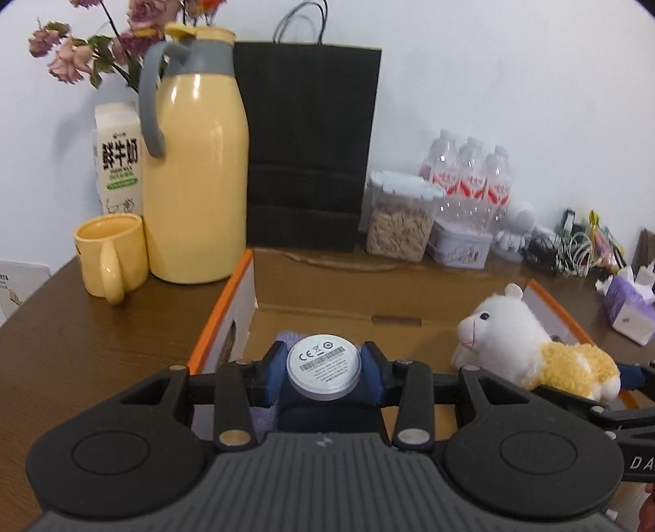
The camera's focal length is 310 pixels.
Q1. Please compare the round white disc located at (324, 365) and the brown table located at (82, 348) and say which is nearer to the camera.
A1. round white disc

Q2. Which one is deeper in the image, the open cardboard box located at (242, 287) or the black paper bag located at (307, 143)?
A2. black paper bag

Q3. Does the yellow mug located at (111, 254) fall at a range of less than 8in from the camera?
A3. no

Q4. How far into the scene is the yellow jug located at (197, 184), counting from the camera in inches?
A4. 12.0

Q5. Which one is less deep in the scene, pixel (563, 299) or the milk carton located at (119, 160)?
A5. milk carton located at (119, 160)

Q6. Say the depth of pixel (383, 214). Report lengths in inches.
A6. 18.0

